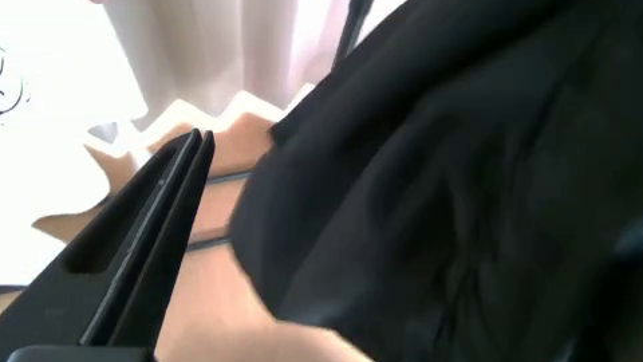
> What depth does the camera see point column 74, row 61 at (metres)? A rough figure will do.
Around 0.65 m.
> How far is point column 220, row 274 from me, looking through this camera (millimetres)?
Around 1106 mm.
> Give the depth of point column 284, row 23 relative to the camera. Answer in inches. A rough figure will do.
35 in from the camera.
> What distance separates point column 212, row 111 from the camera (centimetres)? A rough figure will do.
Depth: 117 cm.
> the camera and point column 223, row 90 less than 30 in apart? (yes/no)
no
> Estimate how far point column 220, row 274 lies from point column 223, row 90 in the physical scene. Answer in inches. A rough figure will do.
That's roughly 18 in.
